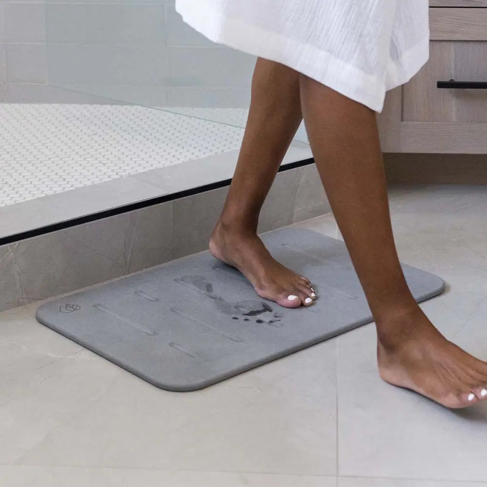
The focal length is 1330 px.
Could you estimate how far the gray bath mat is from the camera?
[A] 1.21 metres [B] 2.07 metres
Answer: B
Determine the length of the gray bath mat.
[A] 0.13 metres [B] 0.62 metres [C] 0.06 metres [D] 0.28 metres
Answer: B
